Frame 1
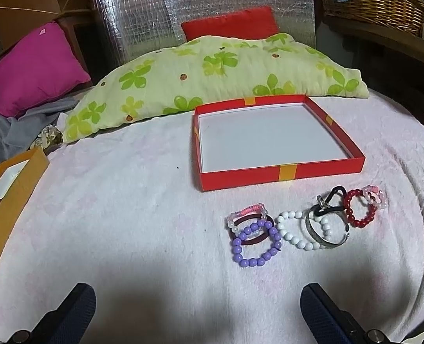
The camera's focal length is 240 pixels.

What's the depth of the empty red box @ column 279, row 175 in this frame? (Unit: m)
0.336 metres.
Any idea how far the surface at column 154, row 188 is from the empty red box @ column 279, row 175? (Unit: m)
0.193 metres.
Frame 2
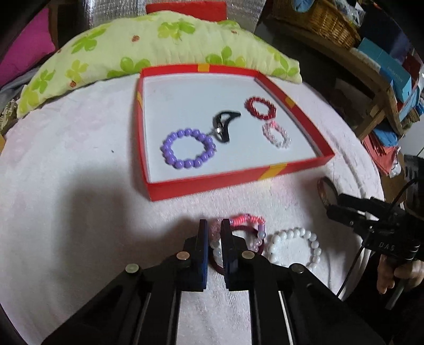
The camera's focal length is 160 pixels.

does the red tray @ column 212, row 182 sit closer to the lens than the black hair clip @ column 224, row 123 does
Yes.
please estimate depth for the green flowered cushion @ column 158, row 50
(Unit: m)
0.256 metres.
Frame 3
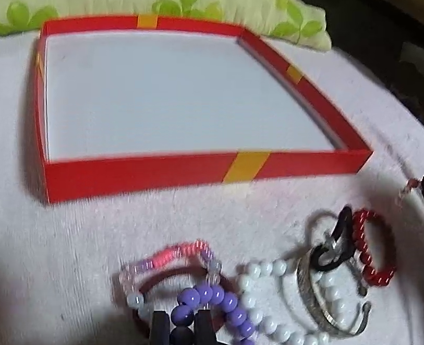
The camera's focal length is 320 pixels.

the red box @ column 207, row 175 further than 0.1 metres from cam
Yes.
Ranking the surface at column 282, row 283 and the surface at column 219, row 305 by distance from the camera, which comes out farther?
The surface at column 282, row 283.
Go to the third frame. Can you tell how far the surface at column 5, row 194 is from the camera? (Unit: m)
0.167 metres.
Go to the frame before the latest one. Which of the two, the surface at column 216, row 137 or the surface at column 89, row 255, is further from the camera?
The surface at column 216, row 137.
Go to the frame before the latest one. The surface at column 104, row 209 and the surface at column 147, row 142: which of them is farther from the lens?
The surface at column 147, row 142.
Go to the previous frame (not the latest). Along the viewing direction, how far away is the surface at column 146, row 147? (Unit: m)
0.167 metres.
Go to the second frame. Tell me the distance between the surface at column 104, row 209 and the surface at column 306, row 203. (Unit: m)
0.225 metres.
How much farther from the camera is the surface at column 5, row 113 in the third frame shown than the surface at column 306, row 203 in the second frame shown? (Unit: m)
0.045 metres.
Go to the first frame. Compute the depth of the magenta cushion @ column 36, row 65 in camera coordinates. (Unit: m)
0.651 metres.
